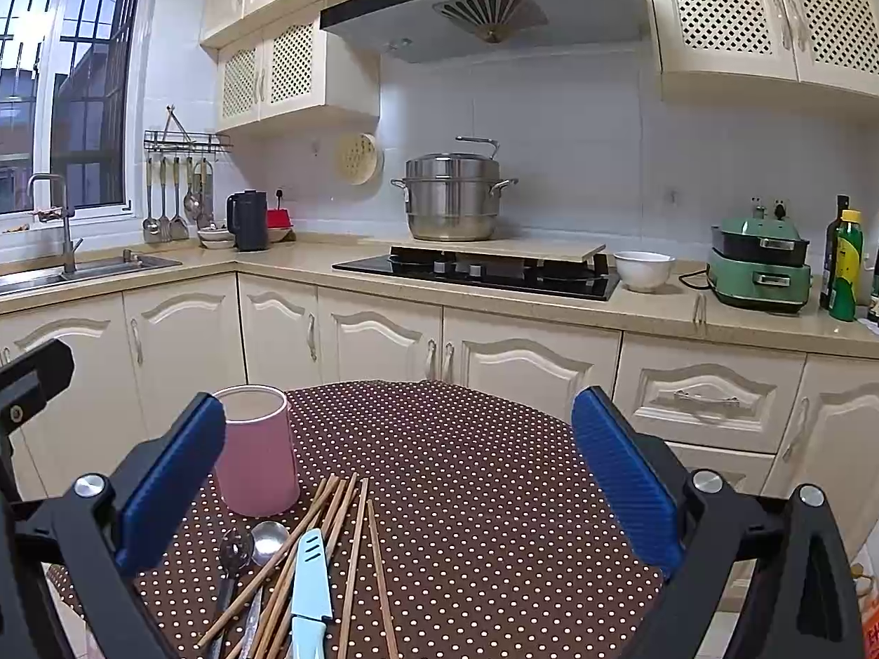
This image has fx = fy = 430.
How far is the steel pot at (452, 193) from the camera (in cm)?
122.3
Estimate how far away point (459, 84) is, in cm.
145.3
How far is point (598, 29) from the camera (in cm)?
106.3
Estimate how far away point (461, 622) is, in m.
0.229
